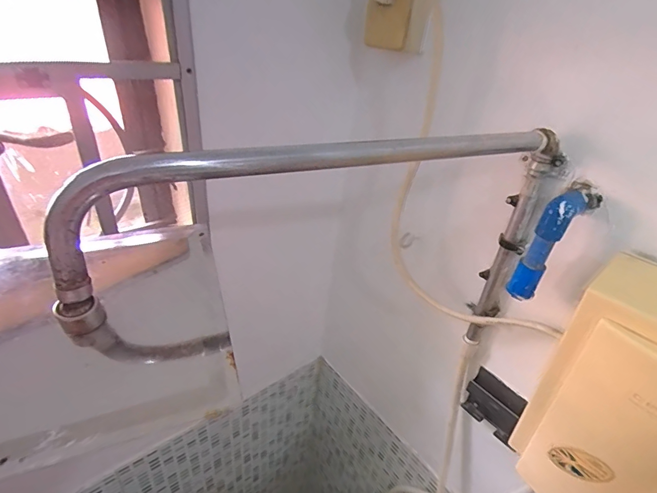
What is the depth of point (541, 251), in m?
0.394
